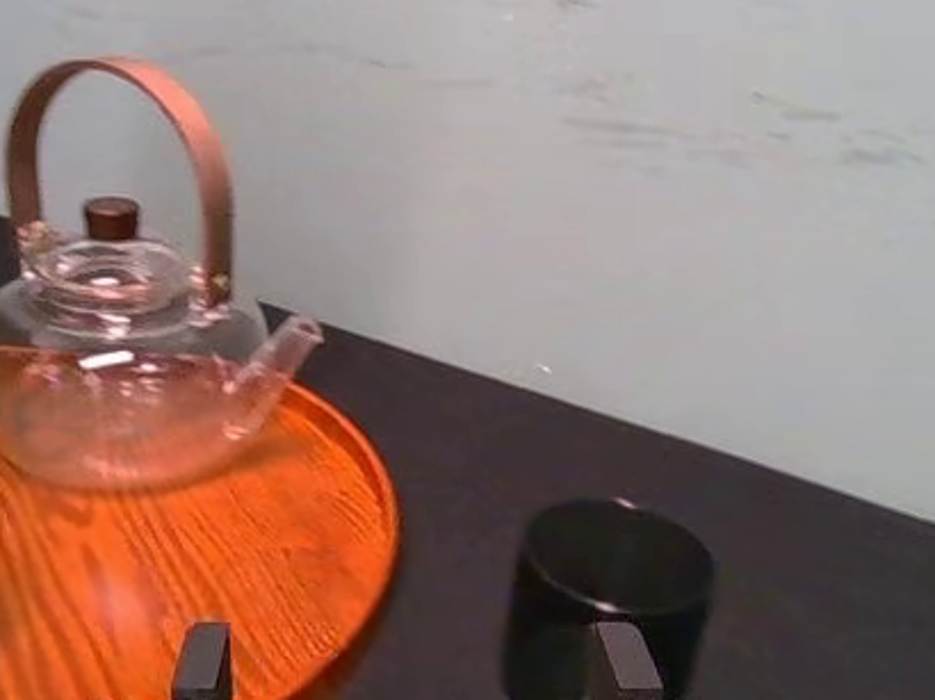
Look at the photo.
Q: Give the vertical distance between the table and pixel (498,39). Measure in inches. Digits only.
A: 7.8
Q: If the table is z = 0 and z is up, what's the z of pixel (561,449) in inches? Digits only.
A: 0.0
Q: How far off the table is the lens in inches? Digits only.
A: 9.1
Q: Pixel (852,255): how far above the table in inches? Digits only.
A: 4.7
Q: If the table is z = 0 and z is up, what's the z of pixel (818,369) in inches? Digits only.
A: 2.2
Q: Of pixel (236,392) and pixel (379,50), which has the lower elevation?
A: pixel (236,392)
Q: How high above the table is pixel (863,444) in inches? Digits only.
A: 0.9
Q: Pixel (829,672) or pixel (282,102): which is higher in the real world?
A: pixel (282,102)
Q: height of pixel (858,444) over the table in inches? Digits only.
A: 0.9
